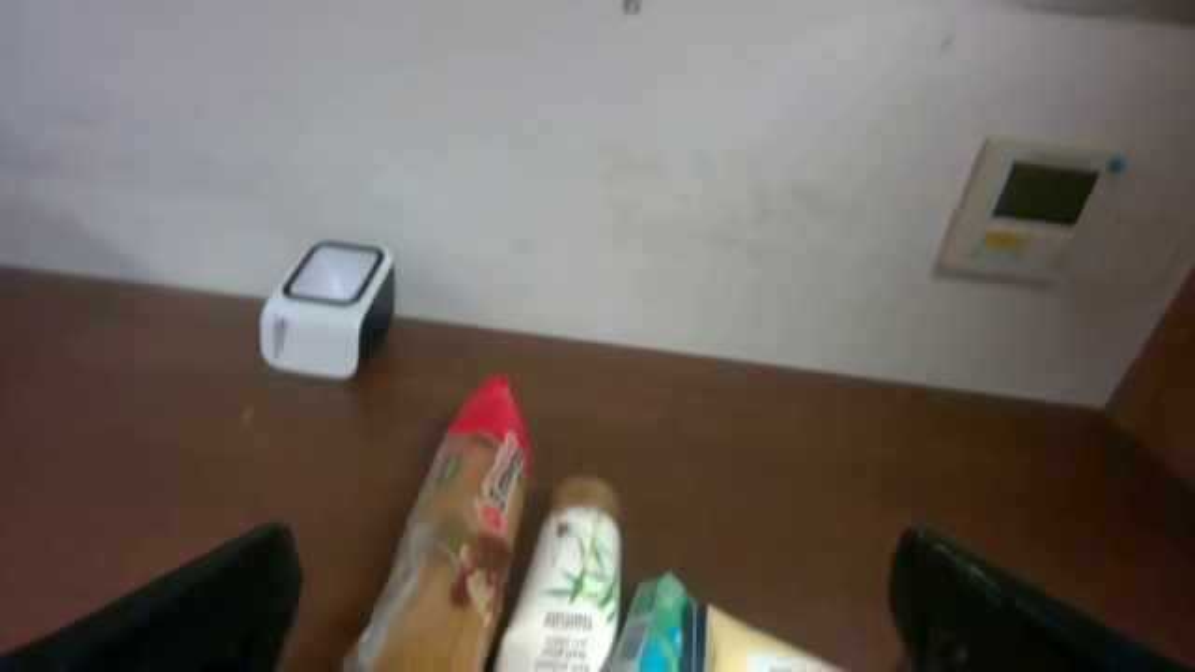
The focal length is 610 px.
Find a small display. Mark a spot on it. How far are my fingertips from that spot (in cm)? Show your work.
Where the fingertips would meet: at (590, 556), depth ≈ 9.5 cm
Small display: at (1037, 206), depth ≈ 57.8 cm
Ahead = object depth - fingertip depth = 57.8 - 9.5 = 48.3 cm
Right of the fingertips ≈ 42.9 cm
Down from the fingertips ≈ -15.8 cm
Distance = √(ahead² + right² + down²) = √(48.3² + 42.9² + (-15.8)²) = 66.5 cm
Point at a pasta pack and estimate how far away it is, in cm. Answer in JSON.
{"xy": [458, 532], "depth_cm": 32.1}
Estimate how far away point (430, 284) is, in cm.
66.0
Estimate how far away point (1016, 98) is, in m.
0.542
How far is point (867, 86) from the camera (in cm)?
54.7
